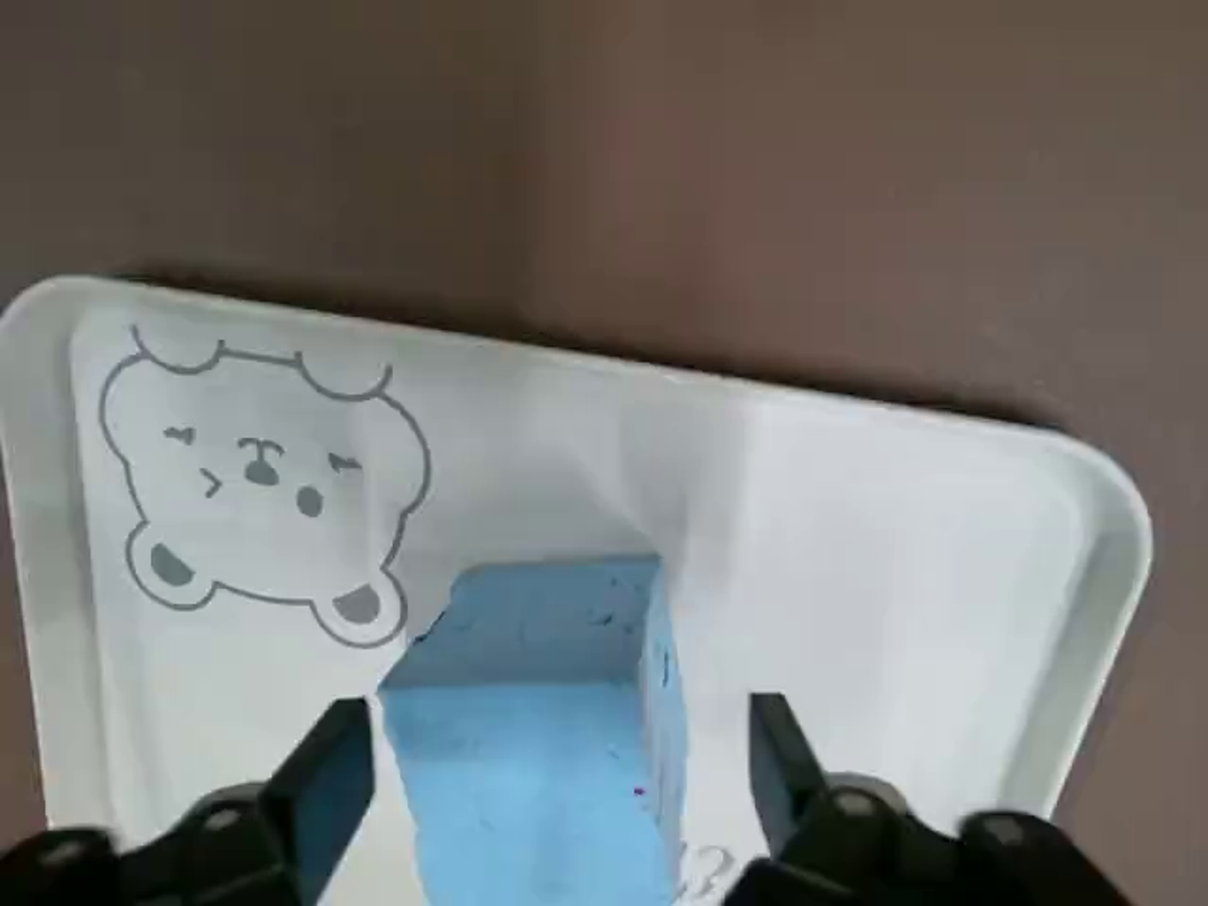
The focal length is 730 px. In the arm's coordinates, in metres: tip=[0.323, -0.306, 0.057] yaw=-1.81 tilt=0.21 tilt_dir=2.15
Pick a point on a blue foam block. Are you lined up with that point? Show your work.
Blue foam block: pixel (538, 710)
Where the gripper would land: (566, 712)
Gap right in the image ≈ -0.003 m
Gap up in the image ≈ 0.008 m
Image right, in the arm's axes = (cos(yaw), sin(yaw)) = (cos(-1.81), sin(-1.81)) = (-0.237, -0.972)
Image up, in the arm's axes = (-sin(yaw), cos(yaw)) = (0.972, -0.237)
Move = gap right × image right + gap up × image up = -0.003 × (-0.237, -0.972) + 0.008 × (0.972, -0.237) = (0.008, 0.001) m
Goal = tip + move = (0.323, -0.306) + (0.008, 0.001) = (0.331, -0.305) m
Distance to move = √(0.008² + 0.001²) = 0.008 m
Lined up (within 0.02 m)? 0.008 < 0.02, so yes
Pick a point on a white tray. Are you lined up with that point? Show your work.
White tray: pixel (889, 550)
Where the gripper would land: (566, 712)
Gap right in the image ≈ 0.077 m
Gap up in the image ≈ 0.019 m
Image right, in the arm's axes = (cos(yaw), sin(yaw)) = (cos(-1.81), sin(-1.81)) = (-0.237, -0.972)
Image up, in the arm's axes = (-sin(yaw), cos(yaw)) = (0.972, -0.237)
Move = gap right × image right + gap up × image up = 0.077 × (-0.237, -0.972) + 0.019 × (0.972, -0.237) = (0.000, -0.079) m
Goal = tip + move = (0.323, -0.306) + (0.000, -0.079) = (0.323, -0.385) m
Distance to move = √(0.000² + (-0.079)²) = 0.079 m
Lined up (within 0.02 m)? 0.079 ≥ 0.02, so no
